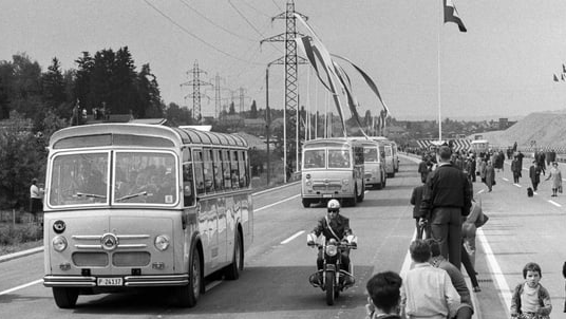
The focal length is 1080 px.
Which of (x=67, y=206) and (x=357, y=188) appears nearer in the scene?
(x=67, y=206)

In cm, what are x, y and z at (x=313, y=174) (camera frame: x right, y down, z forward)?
(123, 62, 4387)

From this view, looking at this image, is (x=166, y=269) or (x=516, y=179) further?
(x=516, y=179)

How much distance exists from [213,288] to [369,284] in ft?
40.0

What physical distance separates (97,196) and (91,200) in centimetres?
11

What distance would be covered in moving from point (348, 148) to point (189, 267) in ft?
96.0

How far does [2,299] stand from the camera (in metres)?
17.1

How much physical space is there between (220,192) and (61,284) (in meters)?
4.12

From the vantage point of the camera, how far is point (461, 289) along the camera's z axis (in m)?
8.83

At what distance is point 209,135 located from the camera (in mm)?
18719

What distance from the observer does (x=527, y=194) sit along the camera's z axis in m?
50.3

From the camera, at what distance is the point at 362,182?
4819 centimetres

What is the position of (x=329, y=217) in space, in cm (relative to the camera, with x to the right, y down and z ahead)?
(70, 86, 1611)

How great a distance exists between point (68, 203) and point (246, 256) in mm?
9087

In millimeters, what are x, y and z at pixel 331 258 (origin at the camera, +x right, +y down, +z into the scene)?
(709, 1456, 15877)

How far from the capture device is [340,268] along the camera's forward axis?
16.2 m

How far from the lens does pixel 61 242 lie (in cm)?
1540

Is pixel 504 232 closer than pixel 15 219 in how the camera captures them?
Yes

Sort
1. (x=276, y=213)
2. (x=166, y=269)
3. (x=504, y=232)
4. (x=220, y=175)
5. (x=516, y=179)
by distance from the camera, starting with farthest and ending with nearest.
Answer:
(x=516, y=179) > (x=276, y=213) > (x=504, y=232) > (x=220, y=175) > (x=166, y=269)

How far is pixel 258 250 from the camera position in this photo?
25.5m

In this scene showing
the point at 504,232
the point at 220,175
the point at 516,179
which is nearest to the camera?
the point at 220,175

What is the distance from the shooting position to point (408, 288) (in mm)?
8044

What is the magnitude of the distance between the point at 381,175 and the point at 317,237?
45613 mm
